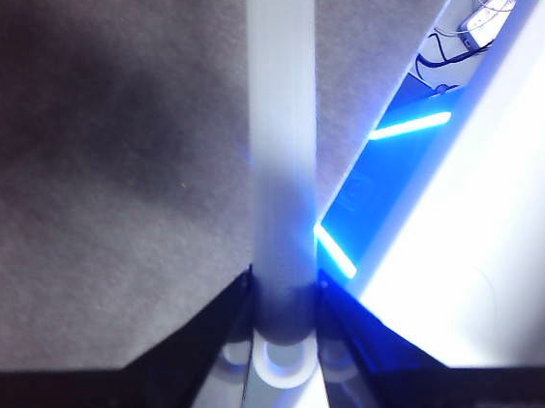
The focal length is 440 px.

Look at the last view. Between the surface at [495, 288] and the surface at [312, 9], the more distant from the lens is the surface at [495, 288].
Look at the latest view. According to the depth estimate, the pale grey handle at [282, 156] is 107 mm from the camera.
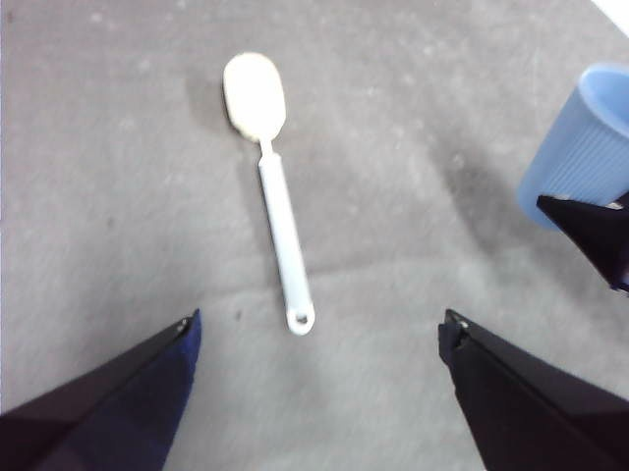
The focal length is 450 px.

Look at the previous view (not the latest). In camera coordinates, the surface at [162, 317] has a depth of 217 mm.
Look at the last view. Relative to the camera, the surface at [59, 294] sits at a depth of 303 mm.
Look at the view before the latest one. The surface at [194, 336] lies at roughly 91 mm from the camera.
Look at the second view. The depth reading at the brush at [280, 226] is 368 mm.
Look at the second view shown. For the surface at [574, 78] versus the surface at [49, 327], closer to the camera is the surface at [49, 327].
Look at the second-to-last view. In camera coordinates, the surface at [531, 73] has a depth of 229 mm.
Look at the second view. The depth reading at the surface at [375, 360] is 345 mm.
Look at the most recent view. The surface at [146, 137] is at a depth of 400 mm.
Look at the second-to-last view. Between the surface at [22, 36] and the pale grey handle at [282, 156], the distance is 151 mm.
